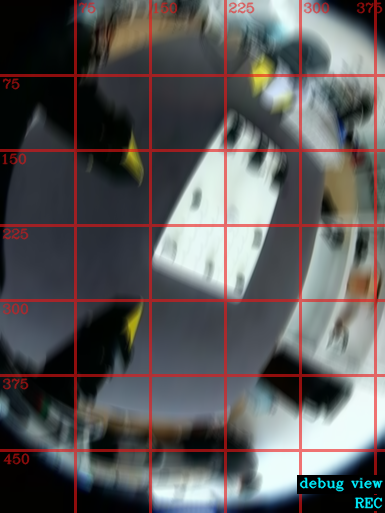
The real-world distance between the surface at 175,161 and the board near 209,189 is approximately 0.07 m.
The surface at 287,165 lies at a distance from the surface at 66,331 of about 0.53 m.
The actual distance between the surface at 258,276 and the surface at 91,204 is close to 0.29 m.
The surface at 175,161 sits 0.23 m from the camera.
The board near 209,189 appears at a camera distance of 0.24 m.
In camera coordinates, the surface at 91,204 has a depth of 0.19 m.
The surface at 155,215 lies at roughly 0.22 m from the camera.
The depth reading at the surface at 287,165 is 0.32 m.
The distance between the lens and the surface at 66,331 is 0.18 m.
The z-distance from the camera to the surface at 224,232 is 0.25 m.
